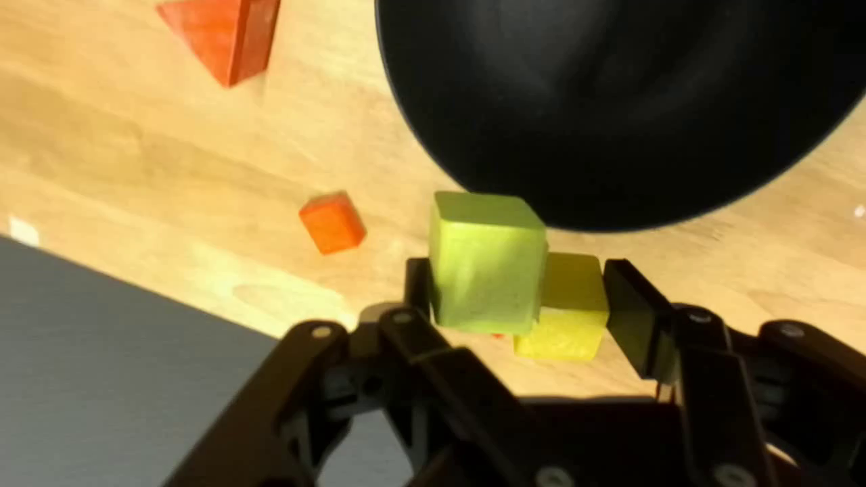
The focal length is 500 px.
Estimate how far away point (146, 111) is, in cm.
30.3
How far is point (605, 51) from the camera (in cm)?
23.0
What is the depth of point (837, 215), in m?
0.254
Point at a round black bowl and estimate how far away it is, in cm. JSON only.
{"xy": [609, 115], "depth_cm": 24.4}
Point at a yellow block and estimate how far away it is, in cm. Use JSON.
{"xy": [565, 331], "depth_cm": 15.4}
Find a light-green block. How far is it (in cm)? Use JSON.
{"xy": [483, 278], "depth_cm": 14.0}
